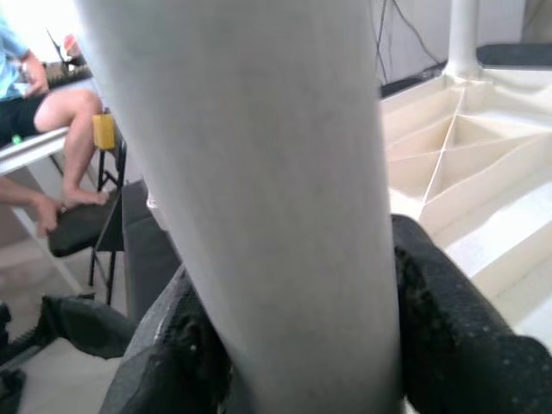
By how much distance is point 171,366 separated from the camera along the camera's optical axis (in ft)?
0.191

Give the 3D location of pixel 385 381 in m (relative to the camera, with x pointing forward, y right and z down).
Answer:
(0.062, 0.020, 0.032)

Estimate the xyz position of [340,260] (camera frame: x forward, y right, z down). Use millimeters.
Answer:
(52, 10, 8)

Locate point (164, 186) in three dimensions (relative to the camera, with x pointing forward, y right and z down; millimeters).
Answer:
(54, -17, -3)

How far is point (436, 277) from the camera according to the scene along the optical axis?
0.202 ft

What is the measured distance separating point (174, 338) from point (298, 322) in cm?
2.2

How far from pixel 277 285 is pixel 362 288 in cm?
1.4

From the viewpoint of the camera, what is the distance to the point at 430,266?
0.208ft

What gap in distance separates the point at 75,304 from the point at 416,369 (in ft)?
0.584

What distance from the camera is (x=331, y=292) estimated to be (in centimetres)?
5.3

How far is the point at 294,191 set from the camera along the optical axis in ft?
0.162

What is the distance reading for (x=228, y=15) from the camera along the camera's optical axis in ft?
0.144

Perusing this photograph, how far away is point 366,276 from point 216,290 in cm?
2.3

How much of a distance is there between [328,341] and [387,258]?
0.64 inches

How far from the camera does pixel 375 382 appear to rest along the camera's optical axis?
6.1 centimetres

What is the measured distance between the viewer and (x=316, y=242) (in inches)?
2.00

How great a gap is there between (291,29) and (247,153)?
0.056 feet

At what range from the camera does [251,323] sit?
2.17 inches
